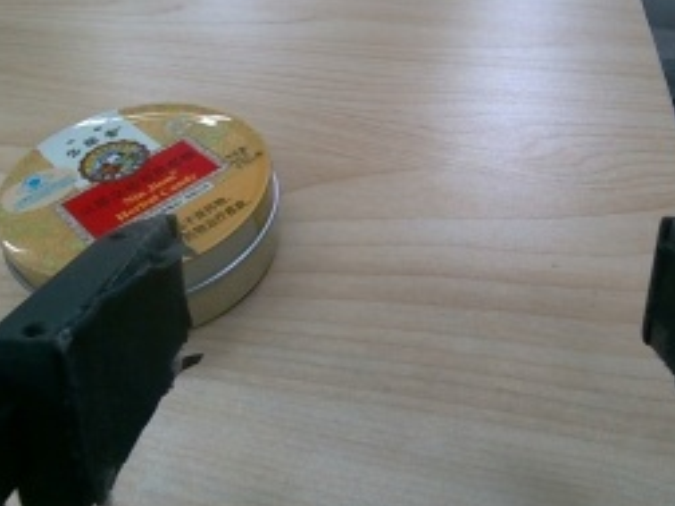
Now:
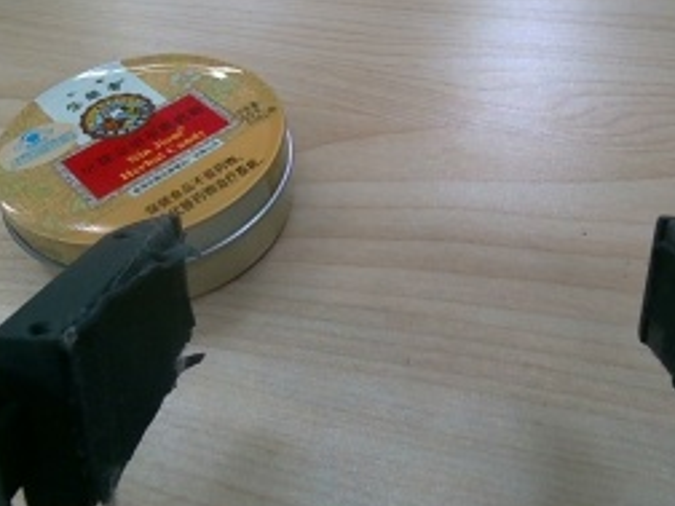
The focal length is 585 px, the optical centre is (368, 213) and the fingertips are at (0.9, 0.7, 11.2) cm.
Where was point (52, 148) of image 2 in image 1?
[52, 191]
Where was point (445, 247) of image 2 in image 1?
[423, 281]
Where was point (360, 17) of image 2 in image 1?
[344, 66]
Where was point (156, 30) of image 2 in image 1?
[151, 81]
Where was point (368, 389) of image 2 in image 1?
[349, 415]
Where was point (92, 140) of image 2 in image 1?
[90, 184]
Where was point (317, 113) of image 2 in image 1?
[302, 157]
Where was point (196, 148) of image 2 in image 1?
[188, 191]
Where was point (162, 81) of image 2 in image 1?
[156, 128]
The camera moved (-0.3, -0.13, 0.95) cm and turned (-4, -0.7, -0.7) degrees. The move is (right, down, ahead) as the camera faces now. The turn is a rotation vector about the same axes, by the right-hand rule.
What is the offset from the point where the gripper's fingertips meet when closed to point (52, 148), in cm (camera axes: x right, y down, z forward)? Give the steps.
In image 1: (52, 191)
Lens distortion: small
With the camera's turn undone = (52, 191) rotated by (4, 0.7, 0.7) degrees = (60, 146)
Shift in x = 60 - 52 = 8 px, too small to triangulate
Depth by eye ~ 13.8 cm
Right of the camera = (x - centre x) * depth / focal length = (52 - 368) * 13.8 / 585 = -7.5 cm
Down from the camera = (y - centre y) * depth / focal length = (148 - 213) * 13.8 / 585 = -1.5 cm
From the fingertips = (right, down, depth) - fingertips = (-7.5, -1.5, 13.8) - (0.9, 0.7, 11.2) = (-8.4, -2.2, 2.6) cm
Between the fingers? no
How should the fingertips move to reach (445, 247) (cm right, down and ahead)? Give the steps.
In image 1: (423, 281)
Lens distortion: small
With the camera's turn undone = (423, 281) rotated by (4, 0.7, 0.7) degrees = (429, 241)
Shift in x = 429 - 445 = -16 px
Pixels from centre = 429 - 368 = 61 px
Depth = (focal length * move right - pixels from centre * move ahead) / shift = (585 * (-0.3) - 61 * 0.95) / (-16) = (-175.5 - 57.95) / (-16) = -233.45 / (-16) = 14.6 cm
Right of the camera = (x - centre x) * depth / focal length = (445 - 368) * 14.6 / 585 = 1.9 cm
Down from the camera = (y - centre y) * depth / focal length = (247 - 213) * 14.6 / 585 = 0.8 cm
From the fingertips = (right, down, depth) - fingertips = (1.9, 0.8, 14.6) - (0.9, 0.7, 11.2) = (1.0, 0.1, 3.4) cm
Between the fingers? no
